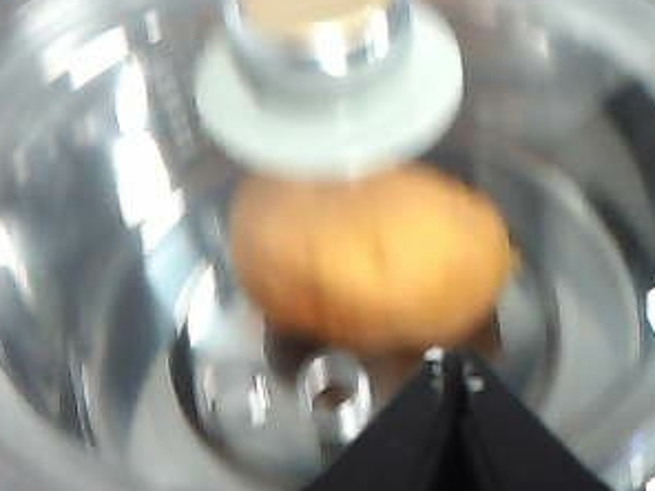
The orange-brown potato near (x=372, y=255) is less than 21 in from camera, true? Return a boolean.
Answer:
true
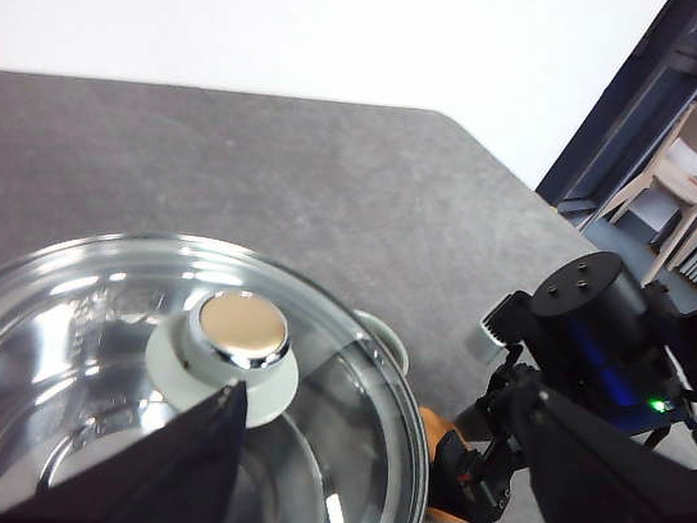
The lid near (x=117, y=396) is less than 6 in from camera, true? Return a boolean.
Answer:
false
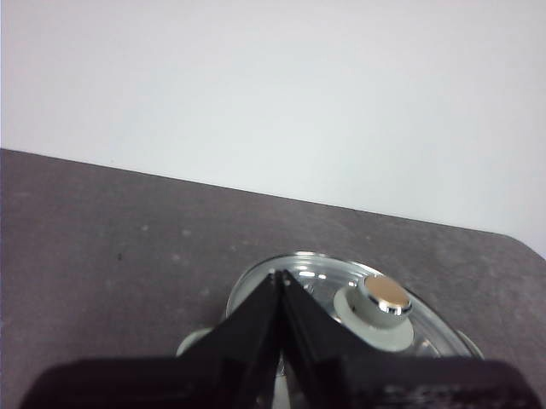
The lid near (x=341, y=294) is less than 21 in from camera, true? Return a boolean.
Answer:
true
